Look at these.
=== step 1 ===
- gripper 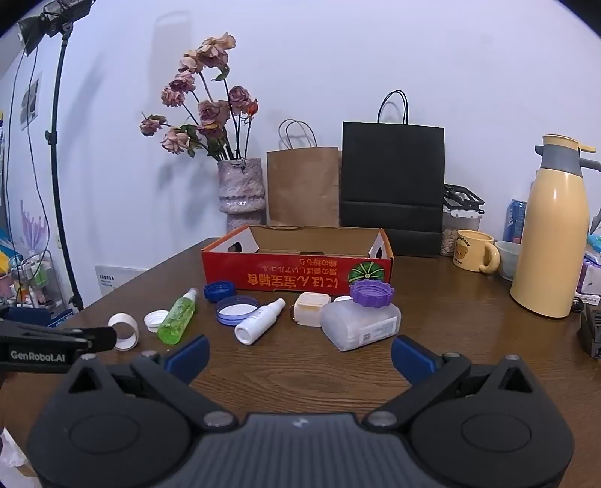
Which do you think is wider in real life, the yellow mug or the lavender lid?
The yellow mug.

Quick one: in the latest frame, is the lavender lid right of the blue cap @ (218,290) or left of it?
Right.

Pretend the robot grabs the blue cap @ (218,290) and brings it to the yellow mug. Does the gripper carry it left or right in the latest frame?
Right.

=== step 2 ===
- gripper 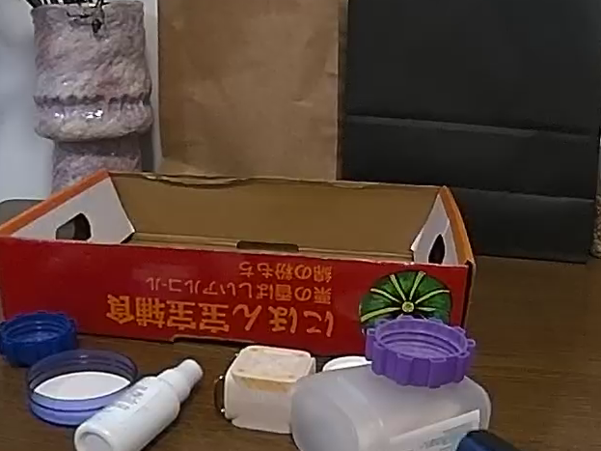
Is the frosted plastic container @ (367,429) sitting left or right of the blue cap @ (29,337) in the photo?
Right.

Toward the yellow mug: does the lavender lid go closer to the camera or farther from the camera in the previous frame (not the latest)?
Farther.

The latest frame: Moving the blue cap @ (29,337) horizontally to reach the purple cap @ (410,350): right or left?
Right.

